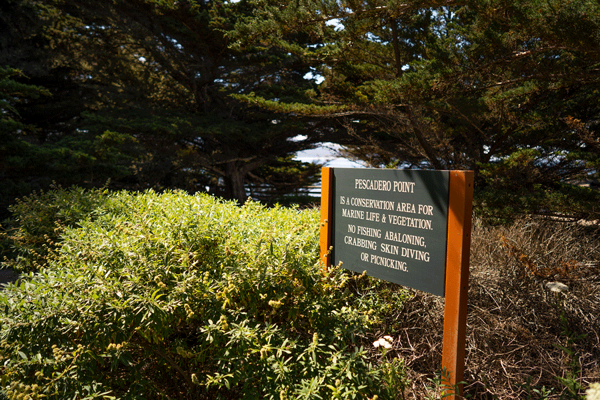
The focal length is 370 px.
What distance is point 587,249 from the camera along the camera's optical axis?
4.59 m

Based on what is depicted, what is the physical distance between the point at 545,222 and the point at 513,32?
10.1ft

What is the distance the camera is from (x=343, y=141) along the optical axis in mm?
13312

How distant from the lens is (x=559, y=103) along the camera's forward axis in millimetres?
6215

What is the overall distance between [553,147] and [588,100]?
0.99m

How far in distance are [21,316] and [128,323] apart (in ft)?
2.06

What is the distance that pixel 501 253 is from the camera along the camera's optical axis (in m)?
4.22

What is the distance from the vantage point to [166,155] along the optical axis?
12227mm

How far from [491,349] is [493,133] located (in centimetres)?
707

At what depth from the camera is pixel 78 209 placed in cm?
430

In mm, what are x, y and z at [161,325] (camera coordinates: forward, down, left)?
(1948, 666, 737)

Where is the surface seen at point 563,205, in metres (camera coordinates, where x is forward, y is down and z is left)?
(5.02, 0.08, -3.60)

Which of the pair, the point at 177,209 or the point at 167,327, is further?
the point at 177,209

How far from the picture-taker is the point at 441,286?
2.42 m

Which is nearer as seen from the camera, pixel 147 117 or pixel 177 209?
pixel 177 209

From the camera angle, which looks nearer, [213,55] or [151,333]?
[151,333]

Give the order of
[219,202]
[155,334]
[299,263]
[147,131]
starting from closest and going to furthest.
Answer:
[155,334]
[299,263]
[219,202]
[147,131]

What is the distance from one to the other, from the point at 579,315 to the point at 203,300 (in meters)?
3.53

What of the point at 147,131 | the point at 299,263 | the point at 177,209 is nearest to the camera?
the point at 299,263

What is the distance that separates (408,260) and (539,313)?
1.80 m

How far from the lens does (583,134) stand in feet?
17.2

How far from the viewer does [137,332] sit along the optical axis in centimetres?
228

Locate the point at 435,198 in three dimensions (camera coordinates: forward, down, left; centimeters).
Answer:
(246, -1, -91)
